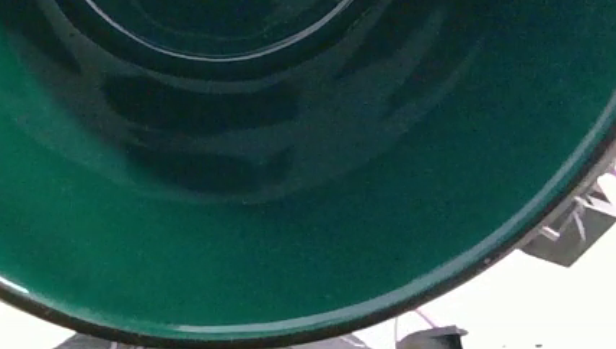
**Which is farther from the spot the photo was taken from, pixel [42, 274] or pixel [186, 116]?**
pixel [186, 116]

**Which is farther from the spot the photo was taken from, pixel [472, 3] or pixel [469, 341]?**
pixel [469, 341]

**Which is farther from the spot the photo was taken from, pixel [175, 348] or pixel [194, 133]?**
pixel [194, 133]

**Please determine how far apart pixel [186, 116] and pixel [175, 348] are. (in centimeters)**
5.4

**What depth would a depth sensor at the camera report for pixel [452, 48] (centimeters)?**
10.9

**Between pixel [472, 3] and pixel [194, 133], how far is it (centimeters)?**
5.4

